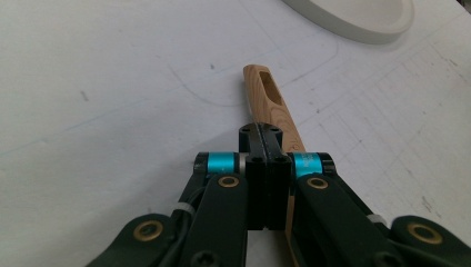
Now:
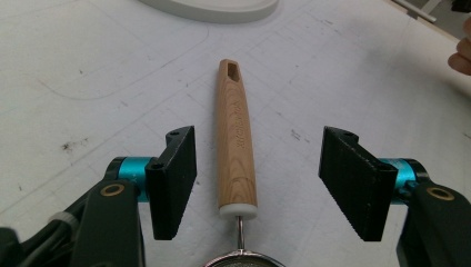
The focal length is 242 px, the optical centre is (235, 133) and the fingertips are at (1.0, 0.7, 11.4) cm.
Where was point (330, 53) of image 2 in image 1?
[456, 104]
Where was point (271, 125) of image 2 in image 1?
[402, 185]
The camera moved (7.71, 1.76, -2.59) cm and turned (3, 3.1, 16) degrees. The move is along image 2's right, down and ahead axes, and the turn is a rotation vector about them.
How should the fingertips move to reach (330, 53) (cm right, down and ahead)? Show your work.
Same point in image 1: (456, 104)
Lens distortion: small
With the camera's turn undone = (456, 104) rotated by (-3, -3.1, -16) degrees = (417, 63)
Shift in x = 417 - 330 = 87 px
Pixels from centre = 417 - 235 = 182 px
Depth = (focal length * move right - pixels from centre * move ahead) / shift = (242 * 7.71 - 182 * (-2.59)) / 87 = (1865.82 - (-471.38)) / 87 = 2337.2 / 87 = 26.9 cm
Right of the camera = (x - centre x) * depth / focal length = (330 - 235) * 26.9 / 242 = 10.6 cm
Down from the camera = (y - centre y) * depth / focal length = (53 - 133) * 26.9 / 242 = -8.9 cm
From the fingertips = (right, down, depth) - fingertips = (10.6, -8.9, 26.9) - (1.0, 0.7, 11.4) = (9.6, -9.6, 15.5) cm
Would closing now pinch that exact spot? no
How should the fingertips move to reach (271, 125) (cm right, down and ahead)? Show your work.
Same point in image 1: (402, 185)
Lens distortion: small
With the camera's turn undone = (402, 185) rotated by (-3, -3.1, -16) degrees = (394, 151)
Shift in x = 394 - 271 = 123 px
Pixels from centre = 394 - 235 = 159 px
Depth = (focal length * move right - pixels from centre * move ahead) / shift = (242 * 7.71 - 159 * (-2.59)) / 123 = (1865.82 - (-411.81)) / 123 = 2277.63 / 123 = 18.5 cm
Right of the camera = (x - centre x) * depth / focal length = (271 - 235) * 18.5 / 242 = 2.8 cm
Down from the camera = (y - centre y) * depth / focal length = (125 - 133) * 18.5 / 242 = -0.6 cm
From the fingertips = (right, down, depth) - fingertips = (2.8, -0.6, 18.5) - (1.0, 0.7, 11.4) = (1.8, -1.3, 7.1) cm
Would closing now pinch that exact spot? no
